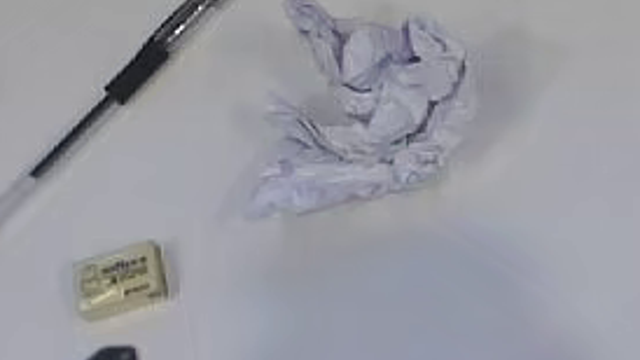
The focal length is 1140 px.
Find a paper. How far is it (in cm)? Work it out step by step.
Location: (377, 111)
Opposite edges: (276, 105), (459, 139)
Size in the image = √((459 - 276)² + (139 - 105)²) = 186 px
True size ≈ 7.4 cm
Distance = focal length × true size / size in the image = 1140 × 7.4 / 186 = 45.4 cm
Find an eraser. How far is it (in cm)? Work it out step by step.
Location: (120, 279)
Opposite edges: (76, 294), (163, 269)
Size in the image = √((163 - 76)² + (294 - 269)²) = 91 px
True size ≈ 3.4 cm
Distance = focal length × true size / size in the image = 1140 × 3.4 / 91 = 42.6 cm
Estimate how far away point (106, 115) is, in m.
0.484
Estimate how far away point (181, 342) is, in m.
0.431
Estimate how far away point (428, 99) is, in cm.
43.1
